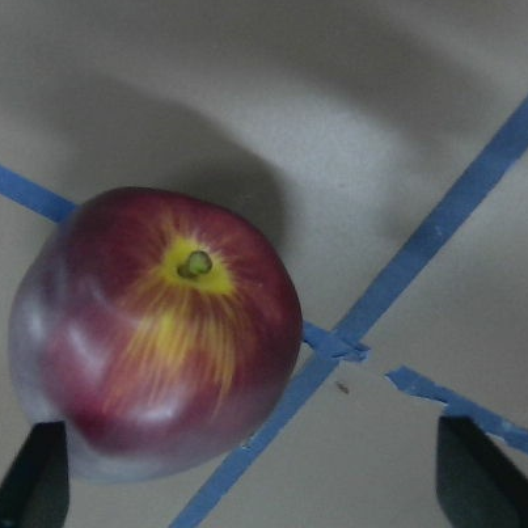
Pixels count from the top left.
how far is the red apple at column 157, row 317 off the gripper line vertically in the hand cam
Measure in centimetres. Use signs: + is up.
Answer:
3.8
Should you shift left or right to be lined up with the red apple at column 157, row 317?
Answer:
left
